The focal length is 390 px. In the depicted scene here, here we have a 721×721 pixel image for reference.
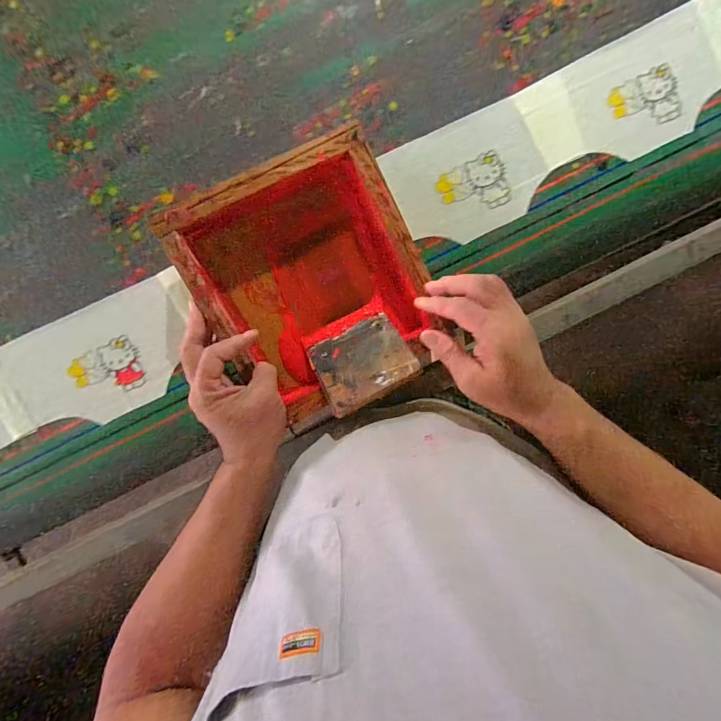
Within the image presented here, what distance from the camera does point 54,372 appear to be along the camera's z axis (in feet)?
1.46

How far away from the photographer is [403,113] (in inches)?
17.44

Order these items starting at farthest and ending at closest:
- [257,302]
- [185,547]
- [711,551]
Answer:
[257,302]
[185,547]
[711,551]

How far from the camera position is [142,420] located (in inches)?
18.90

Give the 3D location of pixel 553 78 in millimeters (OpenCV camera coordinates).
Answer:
(224, -327, 447)

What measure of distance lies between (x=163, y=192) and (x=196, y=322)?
0.547ft

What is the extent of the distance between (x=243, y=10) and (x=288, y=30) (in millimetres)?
52

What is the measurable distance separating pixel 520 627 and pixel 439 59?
53.8cm

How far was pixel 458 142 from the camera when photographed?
0.45 m

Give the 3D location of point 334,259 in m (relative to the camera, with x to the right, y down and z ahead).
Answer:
(-0.030, -0.114, 0.435)

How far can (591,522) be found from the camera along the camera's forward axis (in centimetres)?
30.4

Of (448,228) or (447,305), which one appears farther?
(448,228)

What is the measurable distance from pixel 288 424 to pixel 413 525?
188mm

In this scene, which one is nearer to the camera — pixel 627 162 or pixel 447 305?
pixel 447 305

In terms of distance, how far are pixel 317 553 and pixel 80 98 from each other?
20.71 inches

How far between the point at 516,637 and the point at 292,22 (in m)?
0.59

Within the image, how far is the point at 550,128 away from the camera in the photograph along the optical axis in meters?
0.45

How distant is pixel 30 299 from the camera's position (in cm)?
44.2

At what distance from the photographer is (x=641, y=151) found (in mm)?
453

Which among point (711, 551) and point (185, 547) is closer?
point (711, 551)

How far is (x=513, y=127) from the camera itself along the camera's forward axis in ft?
1.47

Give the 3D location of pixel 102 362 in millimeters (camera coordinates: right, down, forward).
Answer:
(-304, 2, 453)

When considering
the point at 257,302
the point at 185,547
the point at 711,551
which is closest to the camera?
the point at 711,551
